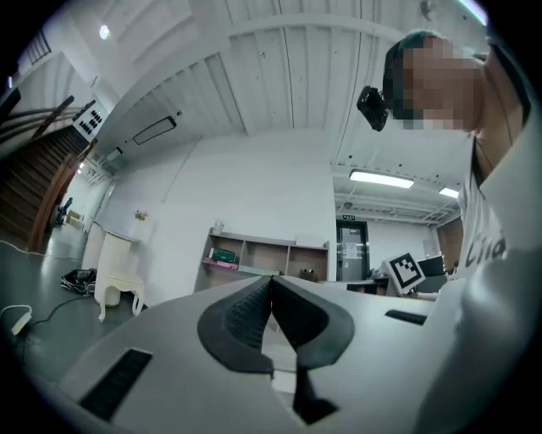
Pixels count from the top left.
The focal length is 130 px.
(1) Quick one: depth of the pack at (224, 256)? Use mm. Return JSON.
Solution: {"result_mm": 810}
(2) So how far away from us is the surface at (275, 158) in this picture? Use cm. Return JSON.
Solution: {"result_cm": 134.3}
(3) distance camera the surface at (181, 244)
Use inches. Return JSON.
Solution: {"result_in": 42.6}
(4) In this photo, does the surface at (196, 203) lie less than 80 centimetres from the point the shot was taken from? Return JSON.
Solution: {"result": false}
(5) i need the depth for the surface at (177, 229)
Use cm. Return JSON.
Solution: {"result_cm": 116.1}
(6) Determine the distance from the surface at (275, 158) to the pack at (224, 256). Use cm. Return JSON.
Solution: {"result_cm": 110.9}
